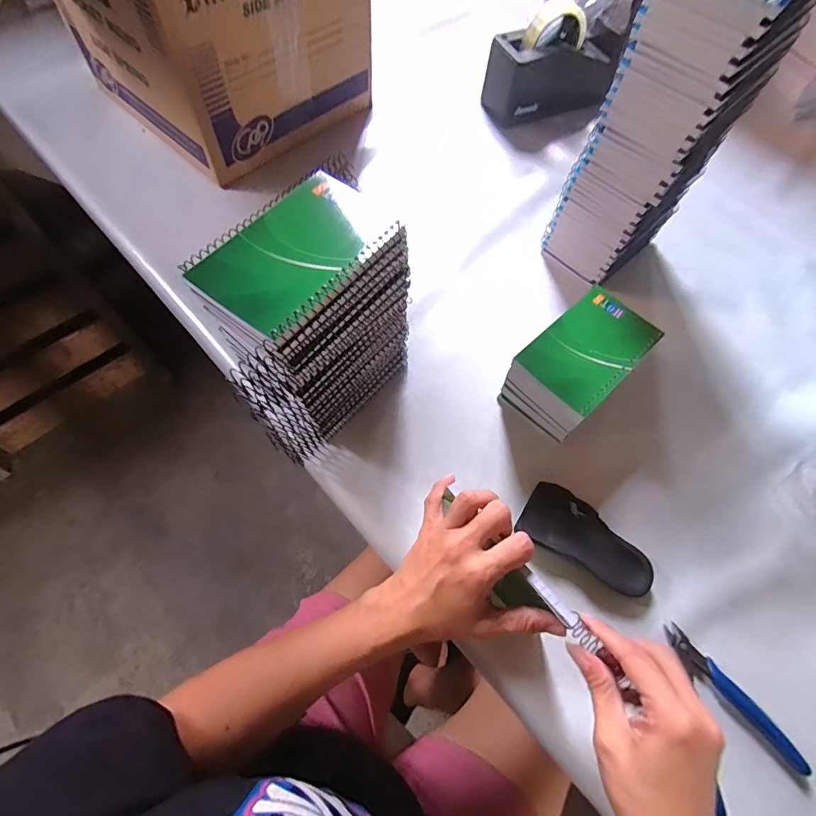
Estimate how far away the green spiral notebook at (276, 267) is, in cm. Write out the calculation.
Edge pixels: (221, 313), (353, 189)
Actual span ≈ 12.1 cm
Apparent span = √((353 - 221)² + (313 - 189)²) = 181 px
Focal length ≈ 430 px
Distance from the camera = focal length × actual span / apparent span = 430 × 12.1 / 181 = 28.7 cm
